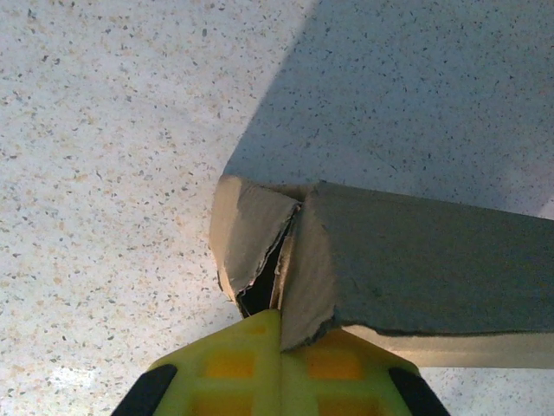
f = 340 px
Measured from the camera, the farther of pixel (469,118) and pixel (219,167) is pixel (469,118).
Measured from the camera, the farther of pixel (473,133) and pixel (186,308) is pixel (473,133).
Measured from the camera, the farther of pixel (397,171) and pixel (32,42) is pixel (397,171).
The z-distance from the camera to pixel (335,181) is 0.272 m.
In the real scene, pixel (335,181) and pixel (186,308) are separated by 0.150 m, point to point.
